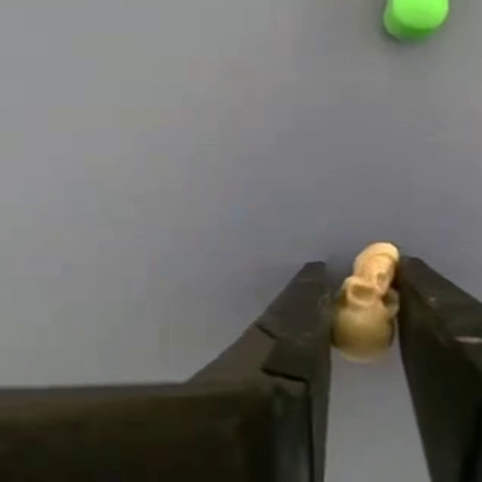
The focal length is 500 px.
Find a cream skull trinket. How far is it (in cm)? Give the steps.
Position in the image: (364, 300)
Endpoints: (361, 359), (374, 243)
Size in pixels = √((374 - 361)² + (359 - 243)²) = 117 px
Real size ≈ 2.4 cm
Distance = focal length × real size / size in pixels = 500 × 2.4 / 117 = 10.3 cm
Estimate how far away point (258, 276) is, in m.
0.106
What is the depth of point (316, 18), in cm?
10.1
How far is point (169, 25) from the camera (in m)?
0.099
